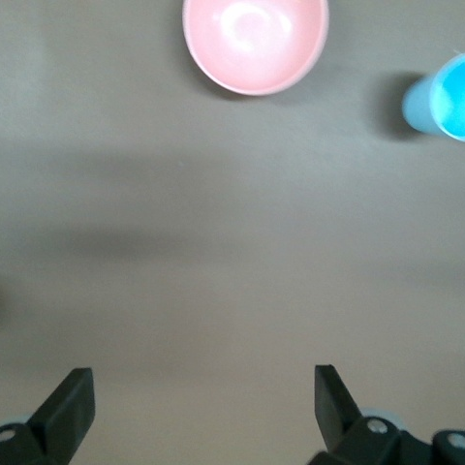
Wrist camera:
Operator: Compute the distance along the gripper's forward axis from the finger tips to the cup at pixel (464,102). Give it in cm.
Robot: 24.8 cm
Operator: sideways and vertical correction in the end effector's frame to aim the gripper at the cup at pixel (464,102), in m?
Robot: Right: 0.260 m, up: 0.171 m
